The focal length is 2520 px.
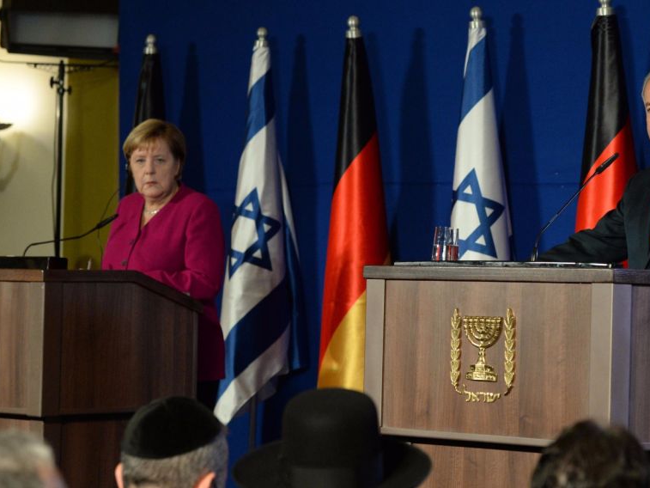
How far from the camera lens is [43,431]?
744 centimetres

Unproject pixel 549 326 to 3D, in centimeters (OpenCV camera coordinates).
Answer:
(51, 19, 570)

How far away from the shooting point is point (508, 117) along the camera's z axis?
35.2 feet

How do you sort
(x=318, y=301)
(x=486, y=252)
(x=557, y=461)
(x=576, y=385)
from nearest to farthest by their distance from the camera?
(x=557, y=461) → (x=576, y=385) → (x=486, y=252) → (x=318, y=301)

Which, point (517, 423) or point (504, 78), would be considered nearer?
point (517, 423)

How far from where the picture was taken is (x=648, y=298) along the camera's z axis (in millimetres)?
5656

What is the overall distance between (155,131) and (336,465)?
5381 mm

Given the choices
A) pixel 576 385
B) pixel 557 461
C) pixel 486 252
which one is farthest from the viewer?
pixel 486 252

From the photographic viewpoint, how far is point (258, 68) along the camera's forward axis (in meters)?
11.5

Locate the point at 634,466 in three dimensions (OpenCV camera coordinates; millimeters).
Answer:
(302, 217, 2456)

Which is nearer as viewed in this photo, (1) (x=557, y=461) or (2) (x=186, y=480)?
(1) (x=557, y=461)

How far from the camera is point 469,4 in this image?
36.2 feet

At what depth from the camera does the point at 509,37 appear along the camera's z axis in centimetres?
1077

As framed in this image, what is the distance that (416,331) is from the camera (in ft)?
19.9

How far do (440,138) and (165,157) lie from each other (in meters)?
2.41

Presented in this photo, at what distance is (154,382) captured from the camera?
8057 mm

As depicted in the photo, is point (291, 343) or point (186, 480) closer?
point (186, 480)

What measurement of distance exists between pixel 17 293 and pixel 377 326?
5.70ft

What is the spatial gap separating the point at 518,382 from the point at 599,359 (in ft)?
0.98

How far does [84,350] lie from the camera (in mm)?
7717

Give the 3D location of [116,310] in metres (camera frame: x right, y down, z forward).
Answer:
(-0.65, 0.21, 7.84)

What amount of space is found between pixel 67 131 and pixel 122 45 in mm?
3349

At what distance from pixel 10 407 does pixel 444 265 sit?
6.43 feet
